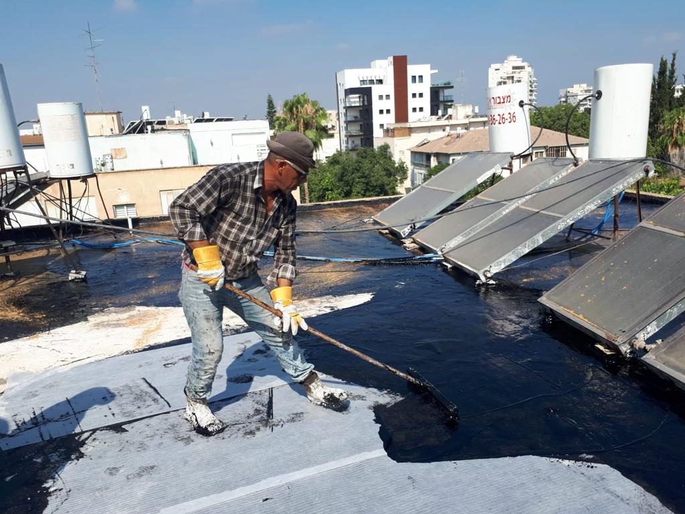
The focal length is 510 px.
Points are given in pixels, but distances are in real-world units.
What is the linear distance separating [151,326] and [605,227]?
8394 mm

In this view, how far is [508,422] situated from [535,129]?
56294mm

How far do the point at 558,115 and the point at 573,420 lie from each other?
209 ft

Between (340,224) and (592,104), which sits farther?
(340,224)

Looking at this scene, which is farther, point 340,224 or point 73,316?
point 340,224

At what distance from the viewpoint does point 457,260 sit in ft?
24.0

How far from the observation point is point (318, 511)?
9.09 feet

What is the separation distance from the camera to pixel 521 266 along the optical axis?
7531 mm

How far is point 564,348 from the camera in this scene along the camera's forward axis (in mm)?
4668

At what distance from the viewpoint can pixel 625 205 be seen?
1185 centimetres

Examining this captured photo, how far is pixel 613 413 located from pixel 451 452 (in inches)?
49.8

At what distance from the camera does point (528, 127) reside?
32.2 feet

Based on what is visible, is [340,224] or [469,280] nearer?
[469,280]

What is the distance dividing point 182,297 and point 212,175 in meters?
0.89

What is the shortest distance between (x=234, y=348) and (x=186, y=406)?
1.34 meters

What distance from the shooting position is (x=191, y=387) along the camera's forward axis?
11.9ft

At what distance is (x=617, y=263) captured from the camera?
4.94 m

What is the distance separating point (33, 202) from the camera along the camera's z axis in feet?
58.7

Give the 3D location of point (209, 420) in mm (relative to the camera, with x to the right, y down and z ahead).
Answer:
(-936, 1153, 3604)

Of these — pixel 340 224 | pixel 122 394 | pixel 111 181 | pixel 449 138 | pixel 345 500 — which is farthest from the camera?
pixel 449 138

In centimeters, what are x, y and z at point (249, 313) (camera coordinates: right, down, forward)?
(-68, 41, 371)

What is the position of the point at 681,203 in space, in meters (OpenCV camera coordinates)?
(3.34, -0.52, 5.03)

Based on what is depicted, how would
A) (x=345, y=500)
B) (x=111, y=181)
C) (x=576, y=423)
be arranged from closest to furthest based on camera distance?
1. (x=345, y=500)
2. (x=576, y=423)
3. (x=111, y=181)
